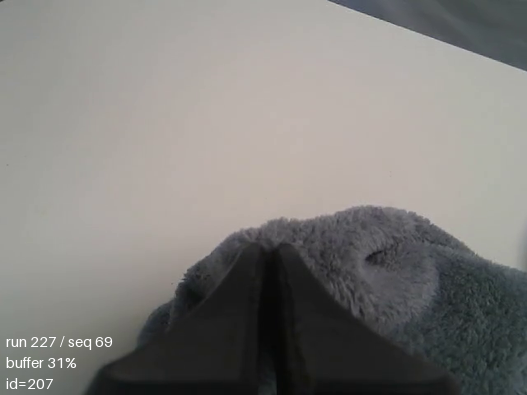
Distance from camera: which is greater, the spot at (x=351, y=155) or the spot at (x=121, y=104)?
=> The spot at (x=121, y=104)
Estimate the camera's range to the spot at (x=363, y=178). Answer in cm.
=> 34.7 cm
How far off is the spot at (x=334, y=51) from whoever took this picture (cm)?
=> 48.1 cm
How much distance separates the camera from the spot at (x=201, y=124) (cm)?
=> 41.2 cm
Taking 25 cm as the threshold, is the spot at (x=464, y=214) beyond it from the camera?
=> Yes
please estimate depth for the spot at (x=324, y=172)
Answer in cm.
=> 35.5 cm
